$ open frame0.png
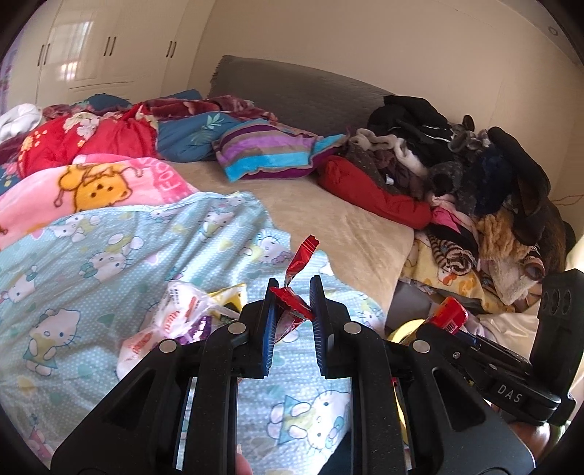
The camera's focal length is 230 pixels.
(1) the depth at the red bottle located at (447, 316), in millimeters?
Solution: Approx. 135mm
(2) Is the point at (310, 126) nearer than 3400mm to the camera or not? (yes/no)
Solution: Yes
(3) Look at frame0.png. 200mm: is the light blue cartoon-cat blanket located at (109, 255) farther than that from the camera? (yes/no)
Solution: Yes
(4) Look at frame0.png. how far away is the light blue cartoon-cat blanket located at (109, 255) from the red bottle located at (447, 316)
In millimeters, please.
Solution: Approx. 473mm
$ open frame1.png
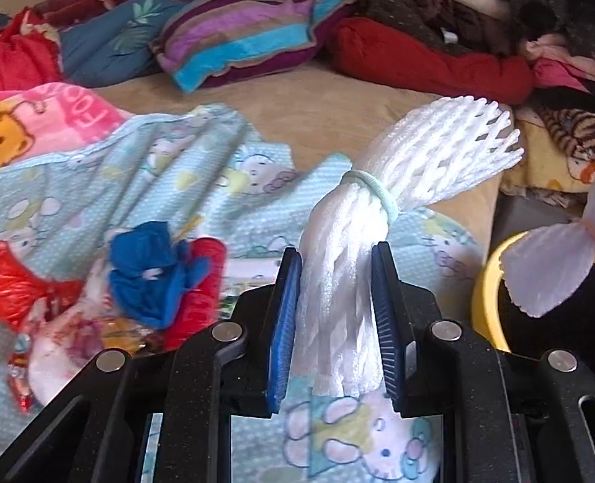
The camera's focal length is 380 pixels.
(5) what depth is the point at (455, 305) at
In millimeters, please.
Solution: Approx. 334mm
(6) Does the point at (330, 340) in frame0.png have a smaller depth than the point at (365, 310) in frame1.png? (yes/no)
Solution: Yes
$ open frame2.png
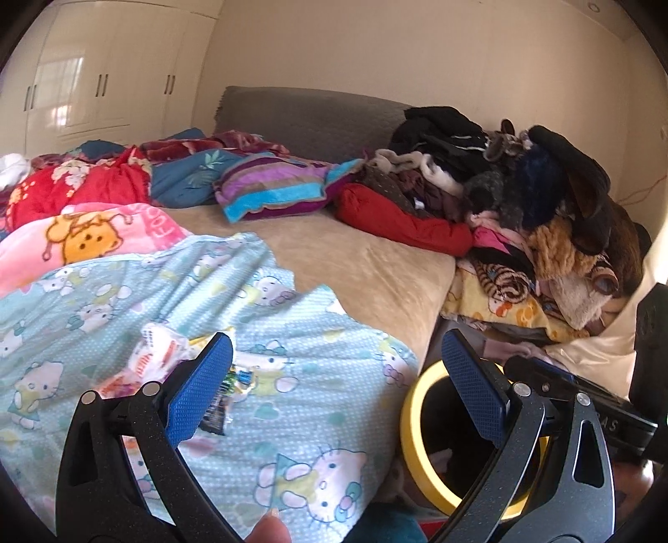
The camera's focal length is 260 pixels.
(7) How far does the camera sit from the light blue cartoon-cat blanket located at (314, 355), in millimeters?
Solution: Approx. 339mm
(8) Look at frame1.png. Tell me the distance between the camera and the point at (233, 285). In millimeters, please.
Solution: Approx. 334mm
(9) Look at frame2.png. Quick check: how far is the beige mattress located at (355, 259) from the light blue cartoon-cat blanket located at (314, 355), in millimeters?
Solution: Approx. 356mm
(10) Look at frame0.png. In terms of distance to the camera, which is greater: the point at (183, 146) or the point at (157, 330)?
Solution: The point at (183, 146)
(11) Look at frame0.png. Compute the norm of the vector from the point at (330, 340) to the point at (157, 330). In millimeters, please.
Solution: Approx. 212mm
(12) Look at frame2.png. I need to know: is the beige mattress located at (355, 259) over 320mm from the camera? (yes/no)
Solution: Yes
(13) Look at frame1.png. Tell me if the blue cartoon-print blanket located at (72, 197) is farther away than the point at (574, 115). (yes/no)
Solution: No
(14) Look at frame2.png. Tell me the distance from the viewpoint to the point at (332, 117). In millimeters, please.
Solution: Approx. 1445mm
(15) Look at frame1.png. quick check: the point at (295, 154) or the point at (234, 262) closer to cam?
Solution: The point at (234, 262)
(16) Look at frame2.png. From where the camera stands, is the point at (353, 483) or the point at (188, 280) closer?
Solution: The point at (353, 483)
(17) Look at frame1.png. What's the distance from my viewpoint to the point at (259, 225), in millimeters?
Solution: Approx. 394mm
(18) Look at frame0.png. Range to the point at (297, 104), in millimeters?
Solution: Approx. 1458mm
